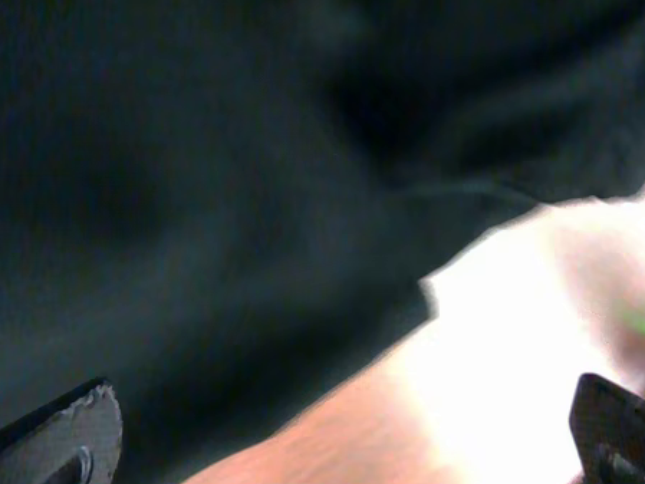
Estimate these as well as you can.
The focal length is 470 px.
### Farther one, the spot at pixel column 627, row 346 or the spot at pixel column 571, row 237?
spot at pixel column 627, row 346

### Farther one, the spot at pixel column 635, row 254 or the spot at pixel column 384, row 361?
spot at pixel column 635, row 254

### Farther one, the spot at pixel column 84, row 405 or the spot at pixel column 437, row 346?
spot at pixel column 437, row 346

